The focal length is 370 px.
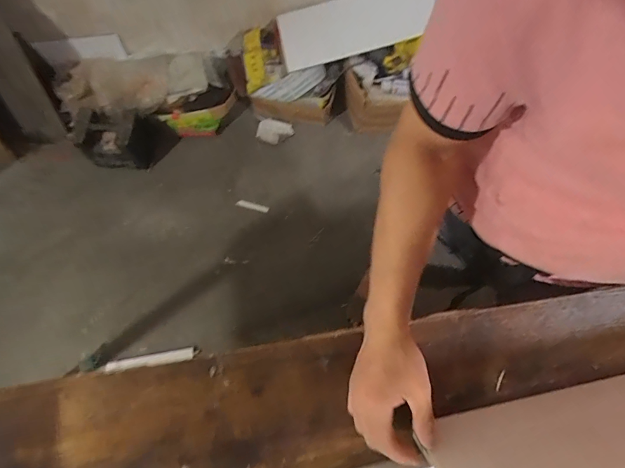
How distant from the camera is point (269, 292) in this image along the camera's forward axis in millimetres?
1410

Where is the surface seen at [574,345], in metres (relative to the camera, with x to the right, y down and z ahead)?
(0.342, 0.146, 0.483)

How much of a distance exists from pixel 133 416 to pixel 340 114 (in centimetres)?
133.4

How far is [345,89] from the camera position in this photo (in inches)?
55.10

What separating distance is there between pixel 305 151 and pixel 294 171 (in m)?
0.100

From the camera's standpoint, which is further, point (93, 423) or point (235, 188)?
point (235, 188)

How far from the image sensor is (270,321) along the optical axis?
140.2 cm

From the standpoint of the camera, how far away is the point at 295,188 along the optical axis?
1.454m

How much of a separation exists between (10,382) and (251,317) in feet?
2.523

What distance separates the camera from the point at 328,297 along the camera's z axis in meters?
1.461

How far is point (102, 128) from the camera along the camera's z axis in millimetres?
1248

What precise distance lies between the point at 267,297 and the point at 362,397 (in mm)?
1036

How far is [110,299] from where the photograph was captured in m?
1.242

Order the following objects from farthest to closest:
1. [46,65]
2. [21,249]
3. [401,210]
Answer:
1. [21,249]
2. [46,65]
3. [401,210]

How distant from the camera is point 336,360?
1.525ft

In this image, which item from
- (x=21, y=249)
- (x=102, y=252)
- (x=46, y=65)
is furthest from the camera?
(x=102, y=252)

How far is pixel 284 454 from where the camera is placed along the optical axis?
43.8 cm

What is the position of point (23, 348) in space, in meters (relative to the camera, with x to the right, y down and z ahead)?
(-0.920, 0.366, 1.178)

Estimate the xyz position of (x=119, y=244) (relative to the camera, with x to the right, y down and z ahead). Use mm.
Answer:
(-788, 43, 1511)

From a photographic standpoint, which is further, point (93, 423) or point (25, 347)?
point (25, 347)

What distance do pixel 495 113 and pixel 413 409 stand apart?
305 mm

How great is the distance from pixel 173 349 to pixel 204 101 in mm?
925

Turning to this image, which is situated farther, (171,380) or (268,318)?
(268,318)
